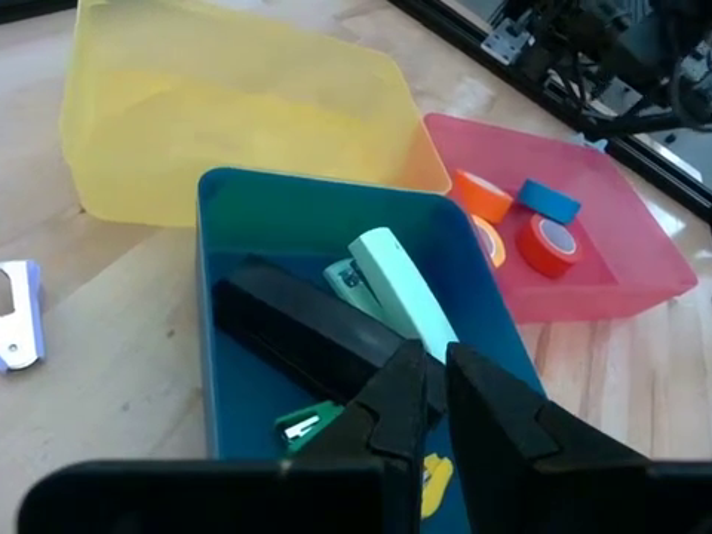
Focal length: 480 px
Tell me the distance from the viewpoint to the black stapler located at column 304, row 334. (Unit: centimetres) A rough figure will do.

27 centimetres.

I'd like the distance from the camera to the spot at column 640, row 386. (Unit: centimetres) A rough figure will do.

41 centimetres.

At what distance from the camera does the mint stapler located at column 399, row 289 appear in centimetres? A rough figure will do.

30 centimetres.

